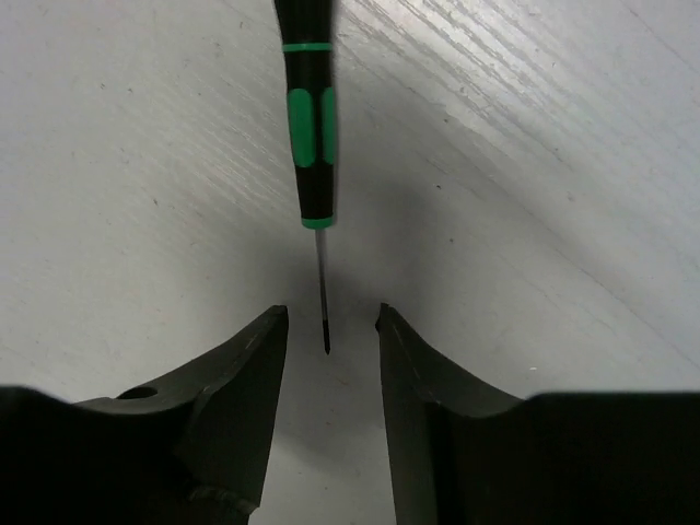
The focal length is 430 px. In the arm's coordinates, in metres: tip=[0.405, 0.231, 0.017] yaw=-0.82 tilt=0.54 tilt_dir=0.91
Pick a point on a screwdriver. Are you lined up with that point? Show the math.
Screwdriver: pixel (304, 19)
Going straight down, the gripper lands at: (333, 313)
Error right in the image ≈ -0.006 m
Error up in the image ≈ 0.090 m
Image right, in the arm's axes = (cos(yaw), sin(yaw)) = (cos(-0.82), sin(-0.82)) = (0.682, -0.731)
Image up, in the arm's axes = (-sin(yaw), cos(yaw)) = (0.731, 0.682)
Move = error right × image right + error up × image up = -0.006 × (0.682, -0.731) + 0.090 × (0.731, 0.682) = (0.062, 0.066) m
Goal = tip + move = (0.405, 0.231) + (0.062, 0.066) = (0.467, 0.297) m
Distance to move = √(0.062² + 0.066²) = 0.091 m
Lined up (within 0.02 m)? 0.091 ≥ 0.02, so no
